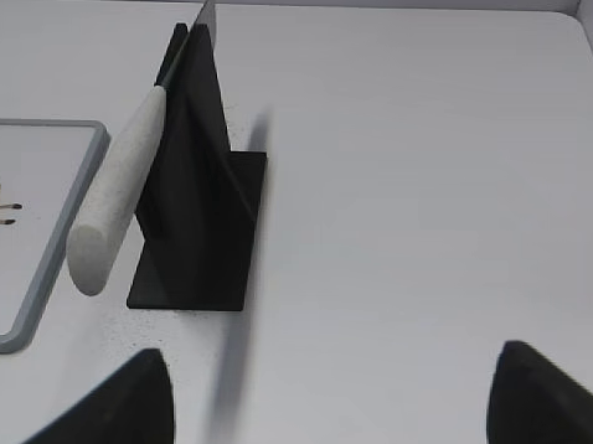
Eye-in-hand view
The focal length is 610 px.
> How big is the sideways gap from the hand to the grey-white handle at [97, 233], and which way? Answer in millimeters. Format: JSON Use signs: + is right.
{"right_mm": -98}
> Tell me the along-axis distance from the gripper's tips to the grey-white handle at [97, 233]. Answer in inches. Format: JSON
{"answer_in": 5.7}
